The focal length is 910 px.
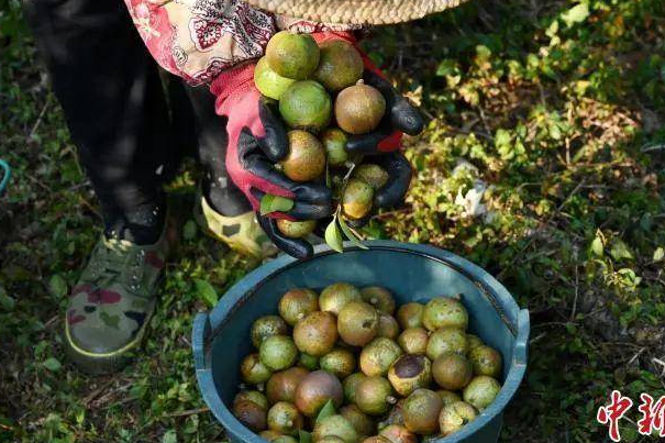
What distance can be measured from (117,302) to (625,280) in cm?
184

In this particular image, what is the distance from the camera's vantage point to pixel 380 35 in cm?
421

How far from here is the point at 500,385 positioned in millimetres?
2706

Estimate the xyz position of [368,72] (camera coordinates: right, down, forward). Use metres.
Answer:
(0.11, -0.44, 2.64)

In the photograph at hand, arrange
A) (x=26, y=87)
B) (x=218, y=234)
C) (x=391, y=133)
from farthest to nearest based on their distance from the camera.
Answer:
(x=26, y=87), (x=218, y=234), (x=391, y=133)

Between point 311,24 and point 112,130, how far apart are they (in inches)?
35.3

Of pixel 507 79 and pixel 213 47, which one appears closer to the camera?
pixel 213 47

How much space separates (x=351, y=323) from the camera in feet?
8.97

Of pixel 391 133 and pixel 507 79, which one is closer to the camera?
pixel 391 133

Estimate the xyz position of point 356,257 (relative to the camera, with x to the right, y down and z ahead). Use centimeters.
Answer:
(8, 12, 293)

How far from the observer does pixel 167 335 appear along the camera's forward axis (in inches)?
136

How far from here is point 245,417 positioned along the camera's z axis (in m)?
2.66

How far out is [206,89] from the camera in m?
3.20

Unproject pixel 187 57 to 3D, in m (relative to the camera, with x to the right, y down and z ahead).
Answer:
(-0.43, -0.48, 2.68)

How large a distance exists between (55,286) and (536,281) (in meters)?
1.85

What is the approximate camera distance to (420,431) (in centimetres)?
254

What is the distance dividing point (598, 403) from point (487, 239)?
77 centimetres

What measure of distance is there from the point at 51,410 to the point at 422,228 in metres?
1.52

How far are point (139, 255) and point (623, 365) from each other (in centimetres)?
181

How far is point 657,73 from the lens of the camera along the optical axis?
4.02 metres

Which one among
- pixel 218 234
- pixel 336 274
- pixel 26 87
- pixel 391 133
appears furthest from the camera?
pixel 26 87

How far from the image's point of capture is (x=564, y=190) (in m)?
3.57

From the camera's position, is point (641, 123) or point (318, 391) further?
point (641, 123)
